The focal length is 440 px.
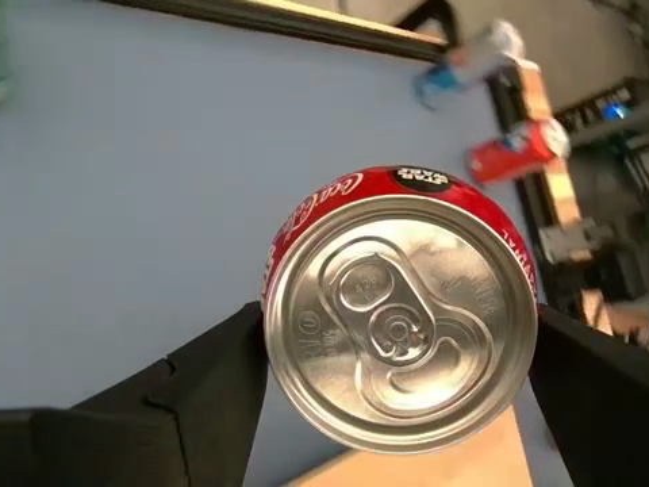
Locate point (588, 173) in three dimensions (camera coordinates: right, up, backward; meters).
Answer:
(1.548, 0.409, -2.450)

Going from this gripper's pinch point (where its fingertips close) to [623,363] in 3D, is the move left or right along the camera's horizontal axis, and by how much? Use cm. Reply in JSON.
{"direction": "right", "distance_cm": 3.1}

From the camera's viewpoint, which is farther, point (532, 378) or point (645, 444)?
point (532, 378)

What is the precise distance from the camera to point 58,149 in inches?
13.22

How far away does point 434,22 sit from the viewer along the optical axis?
654 millimetres

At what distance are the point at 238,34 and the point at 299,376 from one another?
0.44m

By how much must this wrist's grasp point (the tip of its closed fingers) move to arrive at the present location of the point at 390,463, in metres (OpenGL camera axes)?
(0.044, -0.189, -0.302)

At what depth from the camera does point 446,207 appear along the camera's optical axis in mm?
86

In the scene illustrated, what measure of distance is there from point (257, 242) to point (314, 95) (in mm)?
188

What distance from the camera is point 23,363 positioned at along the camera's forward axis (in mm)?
301

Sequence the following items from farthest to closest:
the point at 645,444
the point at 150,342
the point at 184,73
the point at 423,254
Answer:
1. the point at 184,73
2. the point at 150,342
3. the point at 423,254
4. the point at 645,444

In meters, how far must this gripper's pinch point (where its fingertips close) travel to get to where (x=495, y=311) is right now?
0.03

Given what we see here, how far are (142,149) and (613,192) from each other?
291.4 cm

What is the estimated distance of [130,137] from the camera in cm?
36.8

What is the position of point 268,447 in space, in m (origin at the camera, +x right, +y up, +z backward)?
(-0.049, -0.181, -0.391)

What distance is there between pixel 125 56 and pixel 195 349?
0.37 meters

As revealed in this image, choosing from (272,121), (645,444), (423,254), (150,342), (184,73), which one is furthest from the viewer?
(272,121)

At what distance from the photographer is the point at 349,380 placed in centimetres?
9.2

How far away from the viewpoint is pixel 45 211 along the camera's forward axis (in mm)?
323

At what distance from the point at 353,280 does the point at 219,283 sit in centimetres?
31.7

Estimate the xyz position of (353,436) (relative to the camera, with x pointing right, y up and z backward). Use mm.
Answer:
(6, -41, -92)

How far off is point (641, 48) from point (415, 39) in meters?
4.03

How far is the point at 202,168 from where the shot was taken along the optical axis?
1.314ft

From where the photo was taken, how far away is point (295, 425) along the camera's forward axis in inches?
16.10

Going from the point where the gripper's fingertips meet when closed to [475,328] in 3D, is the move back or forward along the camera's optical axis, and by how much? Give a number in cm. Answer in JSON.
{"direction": "back", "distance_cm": 1.9}

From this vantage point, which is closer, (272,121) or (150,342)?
(150,342)

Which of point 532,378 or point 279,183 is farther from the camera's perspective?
point 279,183
